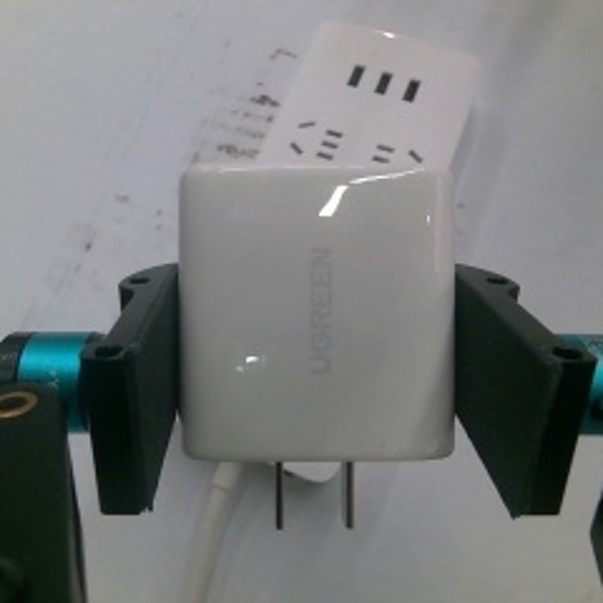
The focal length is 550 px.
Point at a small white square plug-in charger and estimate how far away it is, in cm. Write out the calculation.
Location: (317, 244)
Endpoints: (316, 167), (316, 458)
Apparent size = 458 - 167 = 291 px
Physical size ≈ 5.0 cm
Depth = focal length * physical size / apparent size = 550 * 5.0 / 291 = 9.5 cm
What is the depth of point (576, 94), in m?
0.281
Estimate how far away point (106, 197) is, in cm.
29.7
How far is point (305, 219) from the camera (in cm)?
9.2
